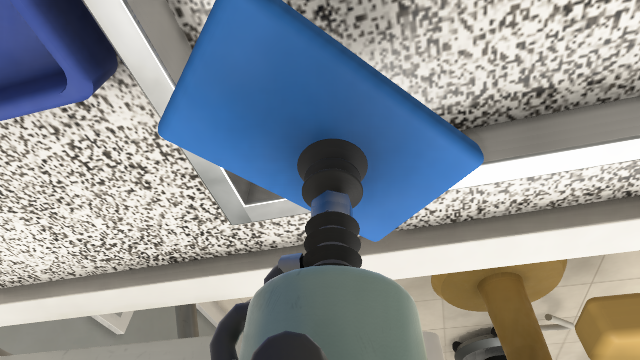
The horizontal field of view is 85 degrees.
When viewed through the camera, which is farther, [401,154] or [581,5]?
[581,5]

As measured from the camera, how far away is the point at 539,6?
16.8cm

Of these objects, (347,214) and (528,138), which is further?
(528,138)

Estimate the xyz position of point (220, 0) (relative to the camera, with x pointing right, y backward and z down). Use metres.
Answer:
(-0.025, -0.089, -0.046)

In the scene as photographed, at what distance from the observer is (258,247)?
0.995 ft

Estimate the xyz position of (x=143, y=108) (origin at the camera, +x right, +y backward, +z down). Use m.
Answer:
(-0.107, -0.212, -0.043)

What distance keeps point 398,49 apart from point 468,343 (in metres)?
2.624

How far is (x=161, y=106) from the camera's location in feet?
0.567

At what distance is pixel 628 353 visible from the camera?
1051 millimetres

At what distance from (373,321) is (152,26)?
0.156 meters

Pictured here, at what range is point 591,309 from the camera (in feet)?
3.522

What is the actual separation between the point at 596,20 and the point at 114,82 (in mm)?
256

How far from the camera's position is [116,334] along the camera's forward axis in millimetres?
1470

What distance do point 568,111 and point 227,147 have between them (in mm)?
198

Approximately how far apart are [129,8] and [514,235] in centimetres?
26.9

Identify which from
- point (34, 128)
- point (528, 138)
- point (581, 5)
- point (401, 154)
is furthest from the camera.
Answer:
point (34, 128)

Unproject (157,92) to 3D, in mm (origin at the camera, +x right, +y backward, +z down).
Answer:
(-78, -168, -42)

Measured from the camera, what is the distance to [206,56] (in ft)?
0.321

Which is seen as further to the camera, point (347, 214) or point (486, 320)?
point (486, 320)

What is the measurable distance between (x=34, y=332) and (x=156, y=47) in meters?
1.439

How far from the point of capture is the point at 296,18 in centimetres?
9.4

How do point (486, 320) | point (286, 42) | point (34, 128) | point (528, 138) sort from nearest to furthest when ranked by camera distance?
point (286, 42) → point (528, 138) → point (34, 128) → point (486, 320)

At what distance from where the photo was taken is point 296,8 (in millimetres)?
172
